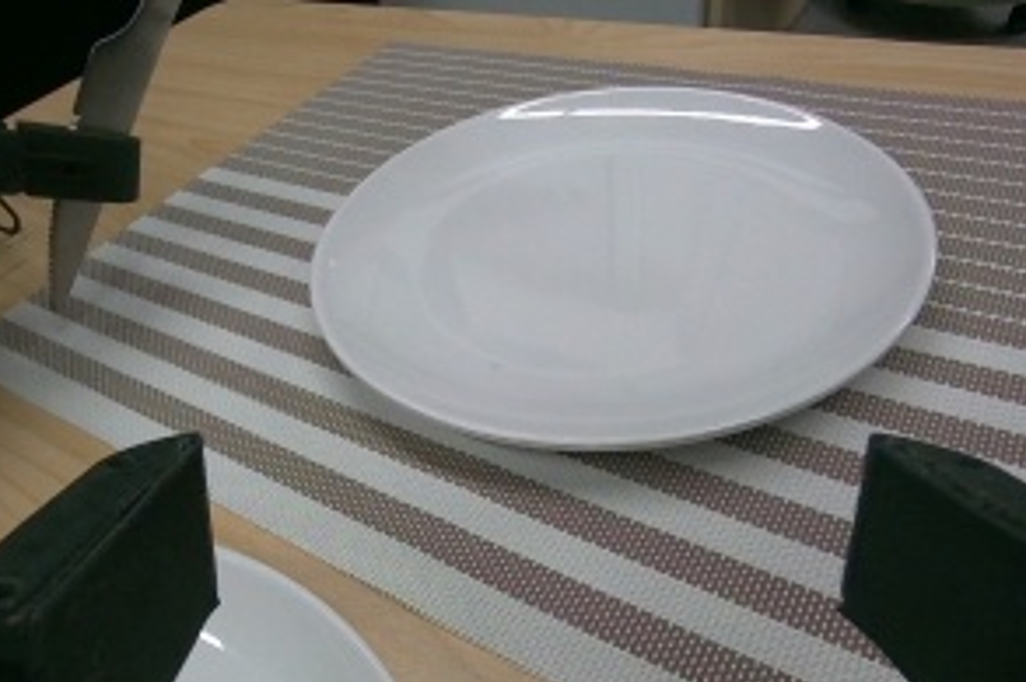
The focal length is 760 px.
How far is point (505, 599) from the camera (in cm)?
18.7
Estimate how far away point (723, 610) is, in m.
0.176
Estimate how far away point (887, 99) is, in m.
0.319
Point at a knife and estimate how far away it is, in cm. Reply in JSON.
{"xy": [127, 50], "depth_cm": 27.5}
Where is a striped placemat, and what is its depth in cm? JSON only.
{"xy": [639, 568], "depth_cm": 18.7}
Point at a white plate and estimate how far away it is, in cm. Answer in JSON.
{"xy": [621, 267], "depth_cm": 26.3}
